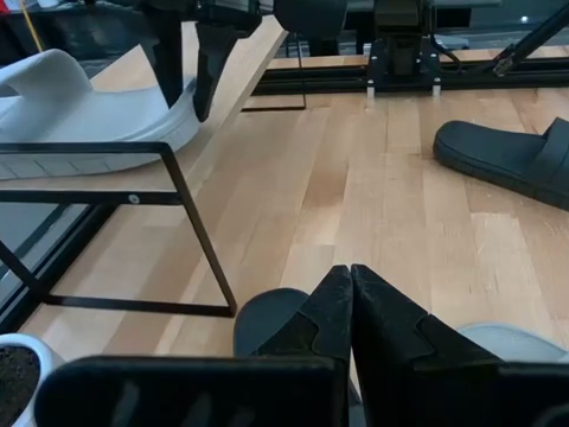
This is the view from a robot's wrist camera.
Input: Would an arrow drawn from the gripper pointing toward the black slide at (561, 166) aim to the left or right?
Output: right
Input: If the white pot at (10, 339) were knocked straight sideways toward the farther of the photo's left and right edges, which edge would it head for, right or left?
Output: right
